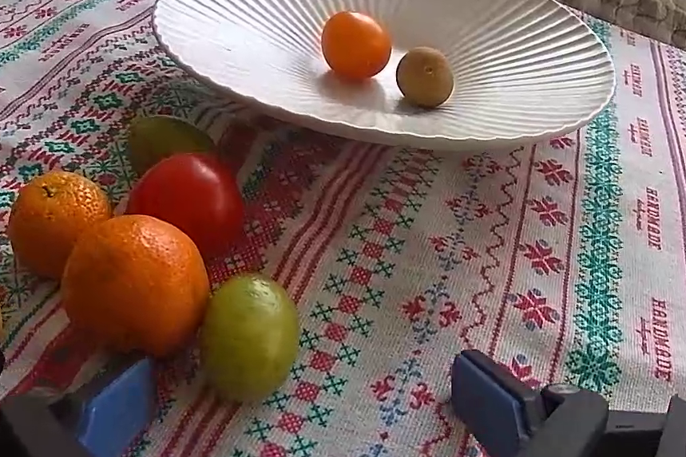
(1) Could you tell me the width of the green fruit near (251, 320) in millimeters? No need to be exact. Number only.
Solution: 25
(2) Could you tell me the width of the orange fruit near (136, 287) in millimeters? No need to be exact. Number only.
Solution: 39
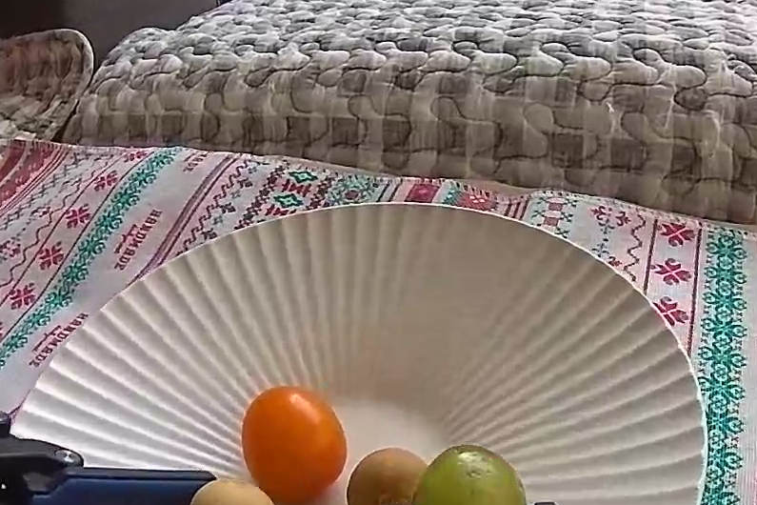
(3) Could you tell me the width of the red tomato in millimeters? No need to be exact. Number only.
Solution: 32
